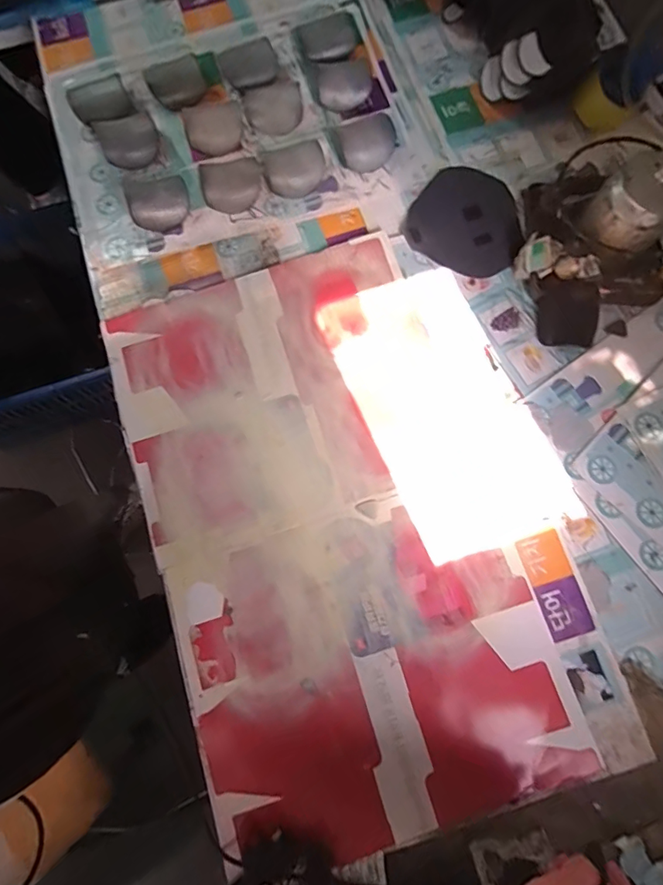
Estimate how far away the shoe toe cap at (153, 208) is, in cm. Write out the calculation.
Edges: (127, 205), (190, 205)
Actual span ≈ 10.0 cm
Span in the image = 190 - 127 = 63 px
Focal length ≈ 460 px
Depth = focal length · actual span / span in the image = 460 · 10.0 / 63 = 73.0 cm
